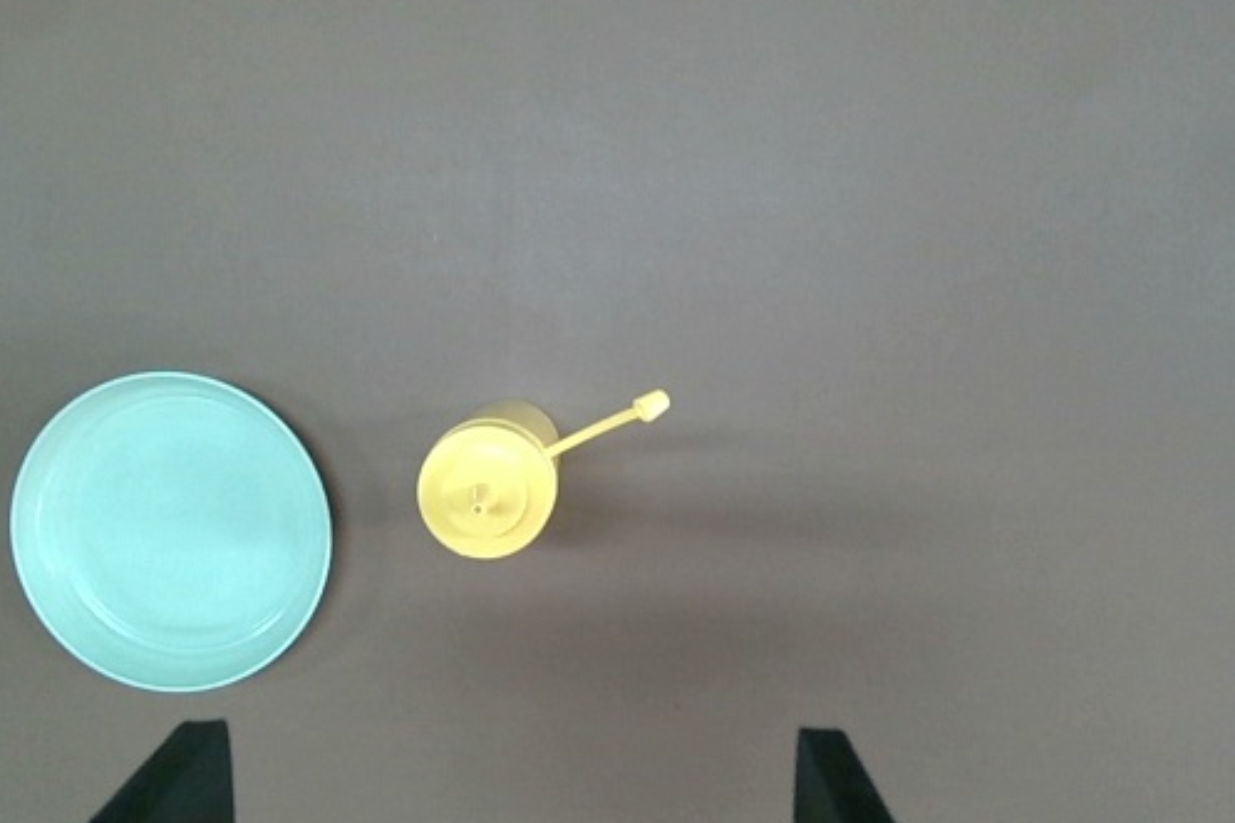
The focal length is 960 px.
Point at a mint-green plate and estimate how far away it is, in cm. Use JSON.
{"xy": [169, 504], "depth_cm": 60.1}
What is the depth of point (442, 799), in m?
0.62
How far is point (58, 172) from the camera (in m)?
0.59
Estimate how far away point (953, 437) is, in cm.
59.0
